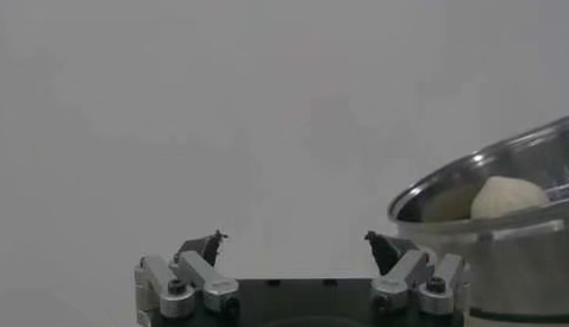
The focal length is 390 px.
the spot at pixel (239, 151) distance to camera: 57cm
the spot at pixel (375, 92) camera range: 58cm
measured depth of the spot at pixel (125, 212): 57cm
the spot at pixel (416, 56) depth (from camera): 57cm
camera-to-spot at pixel (14, 174) distance: 55cm
real distance the spot at pixel (125, 212) to the spot at pixel (239, 151): 19cm
